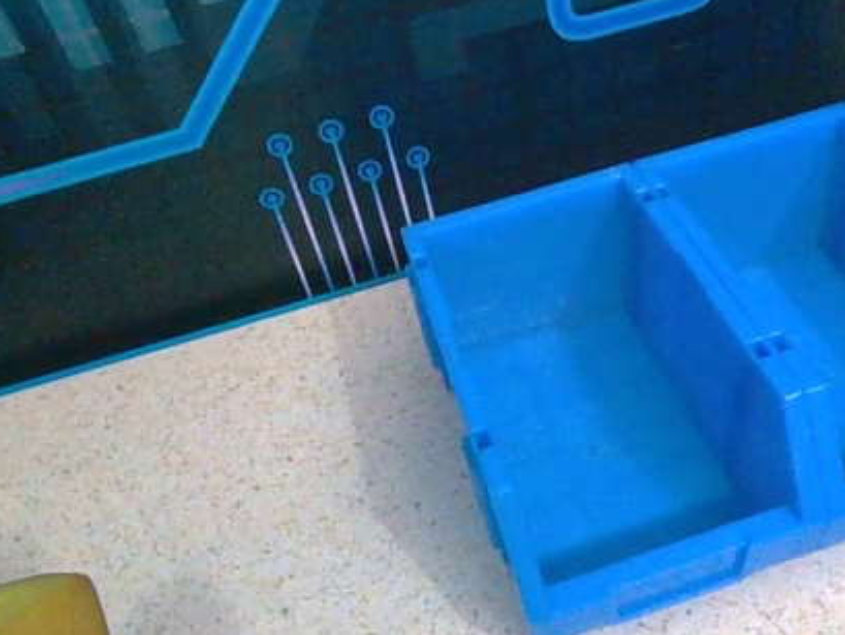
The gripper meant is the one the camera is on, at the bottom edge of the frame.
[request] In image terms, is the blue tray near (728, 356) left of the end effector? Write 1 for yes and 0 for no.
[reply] 0
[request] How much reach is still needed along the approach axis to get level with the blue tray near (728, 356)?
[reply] approx. 0.300 m
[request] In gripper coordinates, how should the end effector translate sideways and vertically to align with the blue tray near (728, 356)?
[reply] 0.118 m right, 0.132 m down
